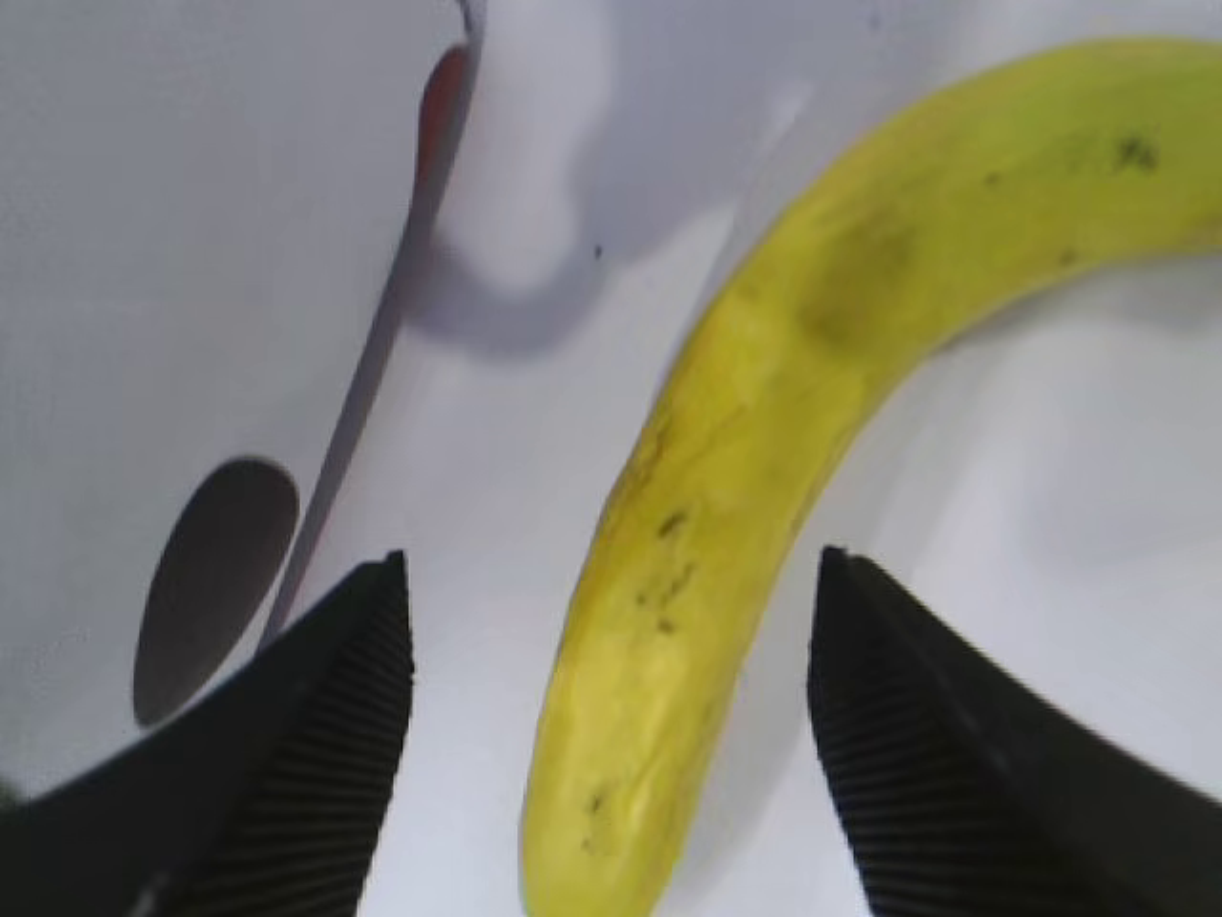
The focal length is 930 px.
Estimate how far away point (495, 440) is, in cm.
20.4
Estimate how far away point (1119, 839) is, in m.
0.06
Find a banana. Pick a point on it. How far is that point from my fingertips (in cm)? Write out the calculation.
Where the fingertips would meet: at (606, 619), depth ~ 12.1 cm
Banana: at (764, 478), depth ~ 14.4 cm
Forward = object depth - fingertip depth = 14.4 - 12.1 = 2.3 cm
Right of the fingertips ~ 2.4 cm
Down from the fingertips ~ -1.7 cm
Distance = sqrt(forward**2 + right**2 + down**2) = sqrt(2.3**2 + 2.4**2 + (-1.7)**2) = 3.7 cm
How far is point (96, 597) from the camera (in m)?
0.14
